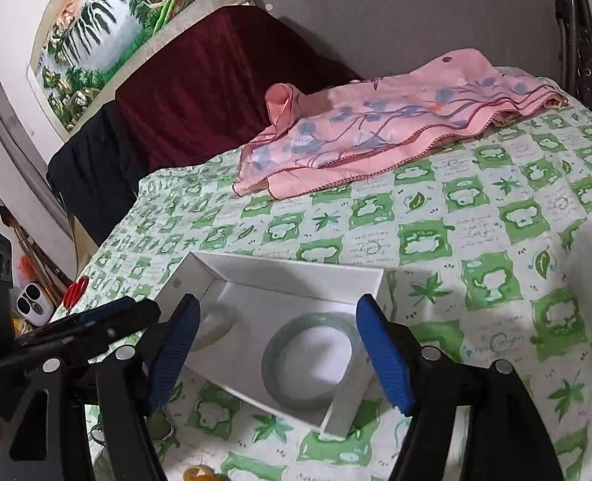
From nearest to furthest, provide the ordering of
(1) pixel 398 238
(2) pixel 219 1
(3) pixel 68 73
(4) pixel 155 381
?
(4) pixel 155 381
(1) pixel 398 238
(2) pixel 219 1
(3) pixel 68 73

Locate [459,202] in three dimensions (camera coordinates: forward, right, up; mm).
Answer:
(211, 146, 32)

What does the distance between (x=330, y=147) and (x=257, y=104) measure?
20.7 cm

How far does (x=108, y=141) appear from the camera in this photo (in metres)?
0.713

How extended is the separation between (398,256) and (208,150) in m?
0.502

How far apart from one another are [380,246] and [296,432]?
0.508 ft

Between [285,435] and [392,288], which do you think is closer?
[285,435]

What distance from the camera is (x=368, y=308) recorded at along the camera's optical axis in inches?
3.94

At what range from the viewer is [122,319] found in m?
0.137

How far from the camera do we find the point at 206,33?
37.9 cm

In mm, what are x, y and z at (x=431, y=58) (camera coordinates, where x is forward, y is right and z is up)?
(475, 324, 414)

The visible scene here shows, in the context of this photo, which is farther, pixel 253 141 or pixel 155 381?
pixel 253 141

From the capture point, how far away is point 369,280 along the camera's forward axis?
16.0cm

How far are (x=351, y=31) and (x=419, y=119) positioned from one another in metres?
0.385

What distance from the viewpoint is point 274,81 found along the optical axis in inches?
17.58

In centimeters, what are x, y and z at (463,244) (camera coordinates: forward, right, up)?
(18.2, 13.0, -0.4)

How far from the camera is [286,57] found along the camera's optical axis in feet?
1.577

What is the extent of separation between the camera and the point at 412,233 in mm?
214

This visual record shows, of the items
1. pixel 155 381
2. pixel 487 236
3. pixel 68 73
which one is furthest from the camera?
pixel 68 73

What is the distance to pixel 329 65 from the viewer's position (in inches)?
21.32

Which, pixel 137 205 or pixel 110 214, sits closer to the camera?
pixel 137 205

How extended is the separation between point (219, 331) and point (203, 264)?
0.069 meters

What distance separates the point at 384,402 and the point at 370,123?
12.84 inches
